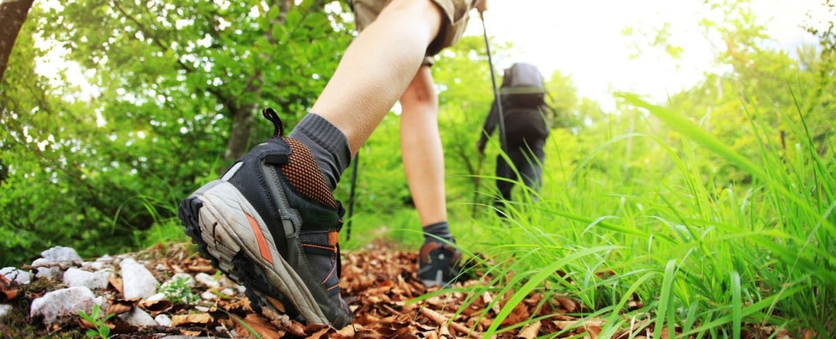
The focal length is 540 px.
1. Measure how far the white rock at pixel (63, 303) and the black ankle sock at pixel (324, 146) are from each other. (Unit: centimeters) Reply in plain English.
I'd say 36.0 centimeters.
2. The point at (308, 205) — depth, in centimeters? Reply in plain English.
The point at (308, 205) sits about 71.7 centimeters away.
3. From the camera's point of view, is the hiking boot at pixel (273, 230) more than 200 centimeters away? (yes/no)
No
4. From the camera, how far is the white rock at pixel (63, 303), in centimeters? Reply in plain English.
I'd estimate 63.0 centimeters.
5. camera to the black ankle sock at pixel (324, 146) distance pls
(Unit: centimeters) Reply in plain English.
Roughly 73.9 centimeters.
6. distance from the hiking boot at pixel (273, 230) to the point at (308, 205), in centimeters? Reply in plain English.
Best guess: 6.0 centimeters.
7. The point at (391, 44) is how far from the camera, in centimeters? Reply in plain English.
Somewhere near 77.9 centimeters.
